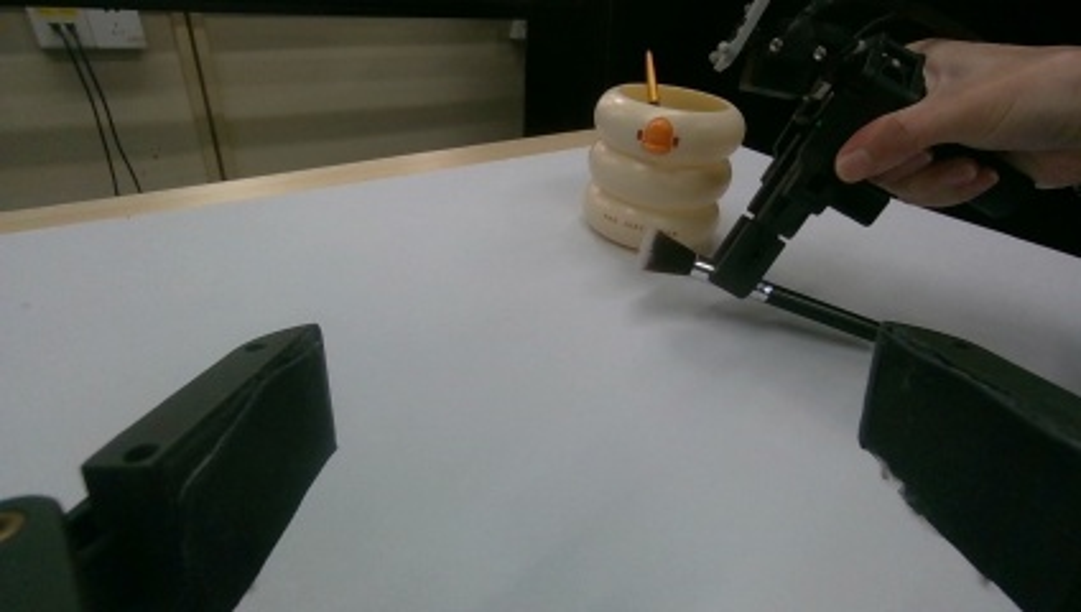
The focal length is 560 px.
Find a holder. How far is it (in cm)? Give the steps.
Position in the image: (666, 164)
Opposite edges: (589, 159), (731, 176)
Apparent size = √((731 − 589)² + (176 − 159)²) = 143 px
Actual size ≈ 9.7 cm
Depth = focal length × actual size ÷ apparent size = 560 × 9.7 ÷ 143 = 38.0 cm
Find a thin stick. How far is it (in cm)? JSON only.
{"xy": [651, 77], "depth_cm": 40.0}
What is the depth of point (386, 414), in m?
0.238
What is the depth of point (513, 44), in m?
1.813
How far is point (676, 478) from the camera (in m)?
0.224
